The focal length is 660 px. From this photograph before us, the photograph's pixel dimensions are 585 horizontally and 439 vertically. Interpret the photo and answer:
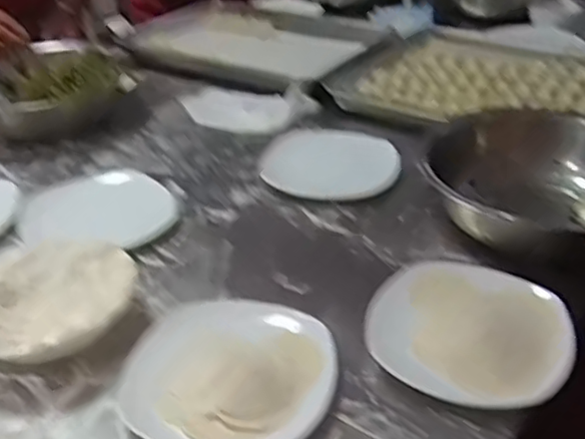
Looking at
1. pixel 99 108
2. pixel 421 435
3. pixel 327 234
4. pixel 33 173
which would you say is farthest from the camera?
pixel 99 108

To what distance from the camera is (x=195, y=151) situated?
1.00 metres

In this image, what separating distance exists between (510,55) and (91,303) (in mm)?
951

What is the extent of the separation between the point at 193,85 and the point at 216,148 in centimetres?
26.3

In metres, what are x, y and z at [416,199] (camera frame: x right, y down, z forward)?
(0.161, -0.025, 0.857)

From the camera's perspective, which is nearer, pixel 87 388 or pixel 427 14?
pixel 87 388

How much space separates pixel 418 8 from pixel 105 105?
796 millimetres

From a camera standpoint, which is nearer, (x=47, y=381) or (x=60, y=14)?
(x=47, y=381)

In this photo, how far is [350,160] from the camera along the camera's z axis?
95.8 cm

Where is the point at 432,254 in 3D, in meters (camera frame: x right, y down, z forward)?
(0.160, 0.039, 0.752)

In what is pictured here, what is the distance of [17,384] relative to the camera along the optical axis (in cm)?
60.5

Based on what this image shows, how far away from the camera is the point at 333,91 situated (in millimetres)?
1109

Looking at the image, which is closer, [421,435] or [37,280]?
[421,435]

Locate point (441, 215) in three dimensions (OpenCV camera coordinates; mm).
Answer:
(187, -4, 828)

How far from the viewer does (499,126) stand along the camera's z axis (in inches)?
34.55

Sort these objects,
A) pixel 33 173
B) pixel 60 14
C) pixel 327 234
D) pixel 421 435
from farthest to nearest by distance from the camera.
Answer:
pixel 60 14 → pixel 33 173 → pixel 327 234 → pixel 421 435

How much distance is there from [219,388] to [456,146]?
440mm

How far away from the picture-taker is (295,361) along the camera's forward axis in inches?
23.18

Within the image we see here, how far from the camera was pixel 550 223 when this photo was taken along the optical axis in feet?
2.89

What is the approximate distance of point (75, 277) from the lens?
66.6 centimetres

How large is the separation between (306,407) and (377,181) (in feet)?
1.48

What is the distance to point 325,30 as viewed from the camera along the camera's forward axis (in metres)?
1.47

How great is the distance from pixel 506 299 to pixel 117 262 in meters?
0.39
